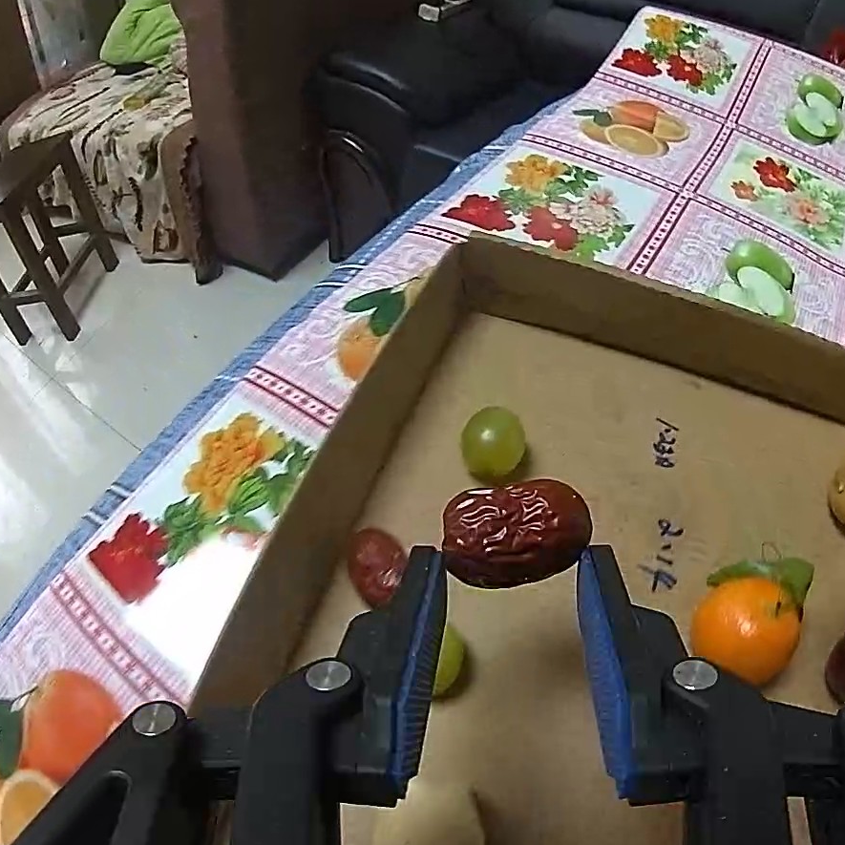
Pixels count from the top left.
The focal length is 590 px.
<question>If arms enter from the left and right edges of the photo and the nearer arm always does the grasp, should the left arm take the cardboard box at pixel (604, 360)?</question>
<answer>No.</answer>
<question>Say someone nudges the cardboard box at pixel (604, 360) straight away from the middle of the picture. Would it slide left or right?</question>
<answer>Right.</answer>
